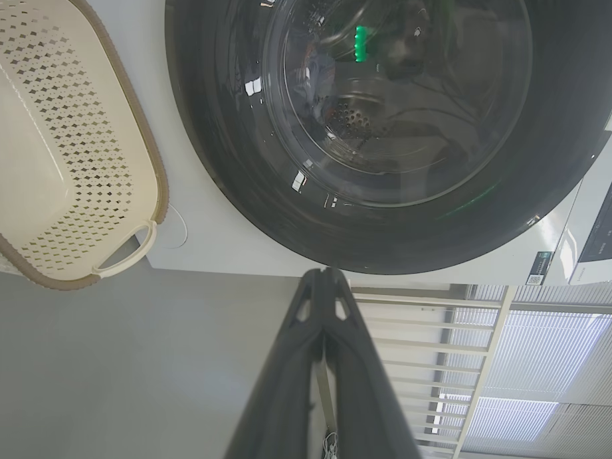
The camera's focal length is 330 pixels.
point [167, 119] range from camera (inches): 16.5
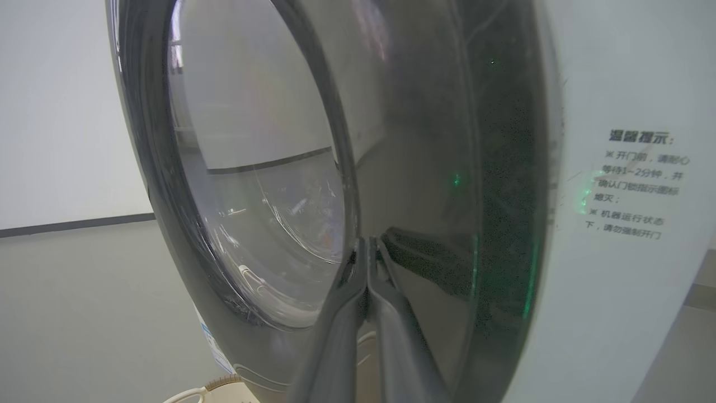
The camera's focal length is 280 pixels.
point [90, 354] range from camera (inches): 22.3
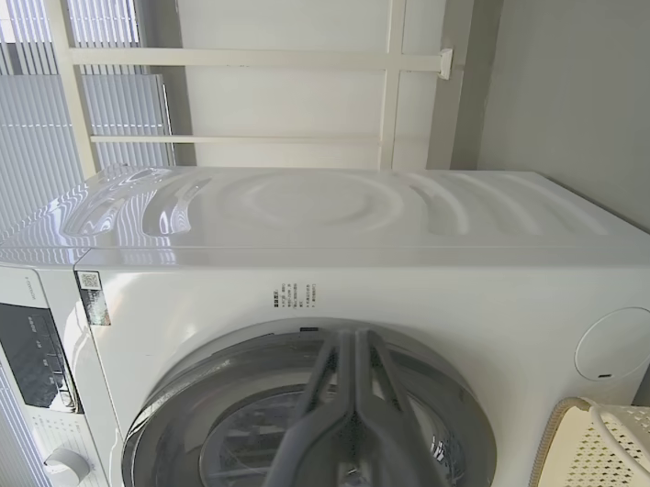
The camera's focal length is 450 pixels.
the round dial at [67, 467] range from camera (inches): 21.9
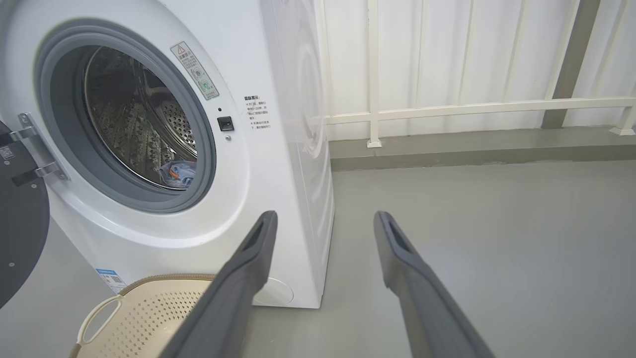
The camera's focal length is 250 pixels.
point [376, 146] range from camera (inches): 43.1
